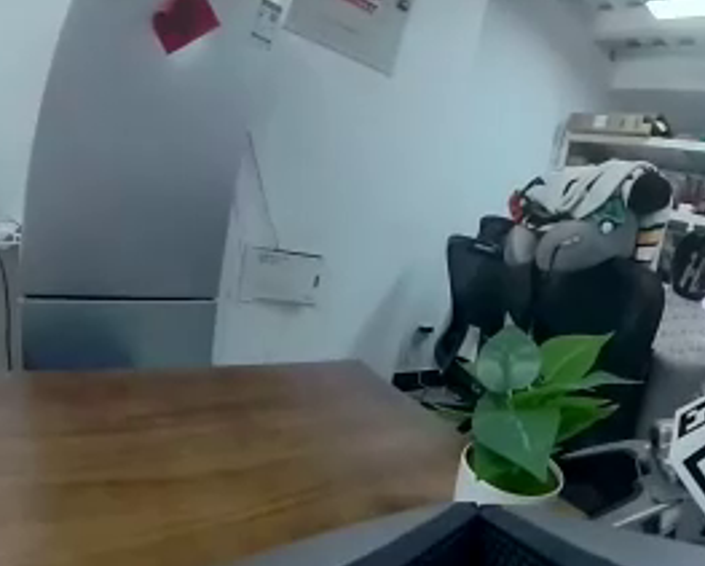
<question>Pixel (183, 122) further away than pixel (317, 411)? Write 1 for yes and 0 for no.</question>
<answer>1</answer>
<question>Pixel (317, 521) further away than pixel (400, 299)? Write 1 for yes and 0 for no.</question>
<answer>0</answer>
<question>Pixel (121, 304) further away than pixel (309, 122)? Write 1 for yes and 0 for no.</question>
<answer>0</answer>
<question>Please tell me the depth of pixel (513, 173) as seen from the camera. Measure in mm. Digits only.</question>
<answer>2205</answer>
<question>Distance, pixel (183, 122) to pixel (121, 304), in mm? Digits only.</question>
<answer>465</answer>
